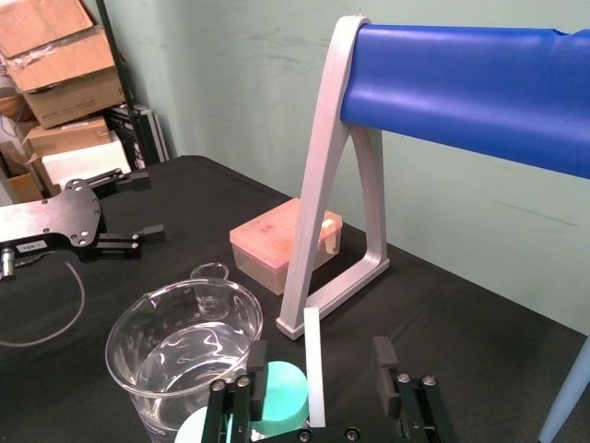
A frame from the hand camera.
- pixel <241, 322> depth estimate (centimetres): 26.9
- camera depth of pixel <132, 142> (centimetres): 157.9
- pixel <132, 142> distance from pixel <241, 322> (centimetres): 154.3
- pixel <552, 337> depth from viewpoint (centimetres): 34.7
